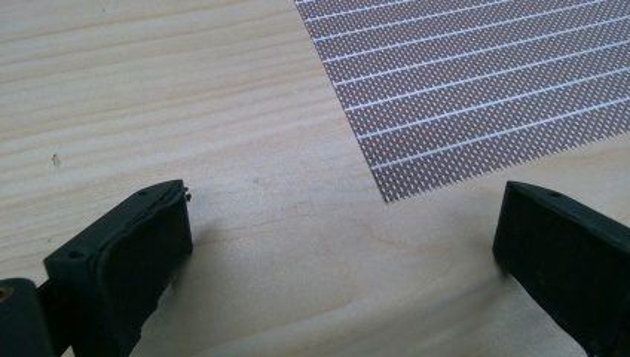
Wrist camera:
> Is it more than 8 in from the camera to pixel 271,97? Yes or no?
No
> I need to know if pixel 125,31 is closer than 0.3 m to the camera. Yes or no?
Yes
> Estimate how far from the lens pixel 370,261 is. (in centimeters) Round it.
~9 cm
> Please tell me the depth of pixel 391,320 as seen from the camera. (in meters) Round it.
~0.09 m
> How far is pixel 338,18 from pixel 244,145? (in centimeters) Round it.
~7 cm
